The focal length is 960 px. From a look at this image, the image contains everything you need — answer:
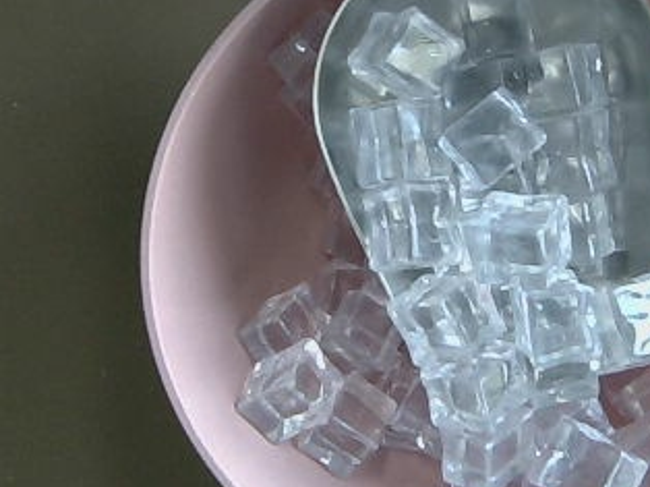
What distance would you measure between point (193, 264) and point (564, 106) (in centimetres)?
12.1

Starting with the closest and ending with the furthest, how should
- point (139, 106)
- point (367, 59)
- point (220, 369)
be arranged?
point (367, 59)
point (220, 369)
point (139, 106)

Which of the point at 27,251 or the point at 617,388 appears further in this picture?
the point at 27,251

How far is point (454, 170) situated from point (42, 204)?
0.598 feet

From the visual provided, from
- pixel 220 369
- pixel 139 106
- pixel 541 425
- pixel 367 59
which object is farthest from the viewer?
pixel 139 106

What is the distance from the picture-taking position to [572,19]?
0.259 metres

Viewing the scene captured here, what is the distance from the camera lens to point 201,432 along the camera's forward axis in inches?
10.95

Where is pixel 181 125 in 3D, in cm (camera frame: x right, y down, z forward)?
(-4.0, -3.3, 27.3)

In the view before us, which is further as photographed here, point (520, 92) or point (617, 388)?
point (617, 388)

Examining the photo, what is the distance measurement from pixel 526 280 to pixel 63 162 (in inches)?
7.78

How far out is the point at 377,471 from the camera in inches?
12.76

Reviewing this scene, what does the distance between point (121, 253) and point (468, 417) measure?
6.31 inches

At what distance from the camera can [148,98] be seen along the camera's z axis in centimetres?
37.1

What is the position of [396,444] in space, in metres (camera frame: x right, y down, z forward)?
(0.024, 0.067, 0.324)

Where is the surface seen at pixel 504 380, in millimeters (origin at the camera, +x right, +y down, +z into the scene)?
(52, 40, 277)

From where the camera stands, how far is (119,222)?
376 millimetres

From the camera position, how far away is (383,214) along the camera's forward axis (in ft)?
0.892

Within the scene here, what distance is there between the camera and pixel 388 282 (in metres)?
0.279

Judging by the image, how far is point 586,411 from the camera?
0.282 metres

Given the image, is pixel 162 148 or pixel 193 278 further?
pixel 193 278

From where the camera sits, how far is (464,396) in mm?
279

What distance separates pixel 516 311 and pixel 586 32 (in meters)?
0.081

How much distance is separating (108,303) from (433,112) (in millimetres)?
169
